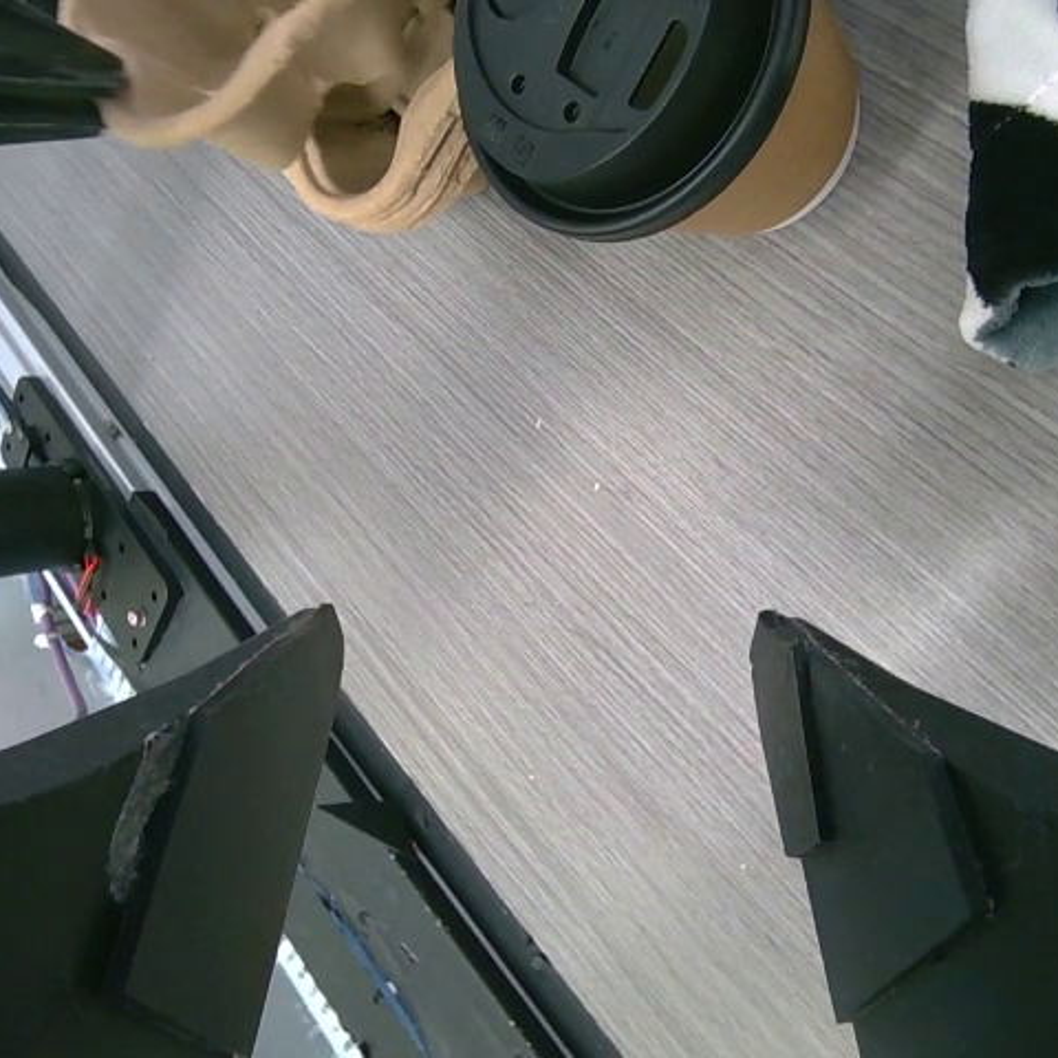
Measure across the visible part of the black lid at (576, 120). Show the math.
True size: about 7.3 cm
Edge pixels: (463, 120), (774, 120)
Size in pixels = 774 - 463 = 311 px
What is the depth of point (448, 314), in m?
0.349
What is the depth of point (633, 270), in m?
0.299
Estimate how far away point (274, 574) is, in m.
0.436
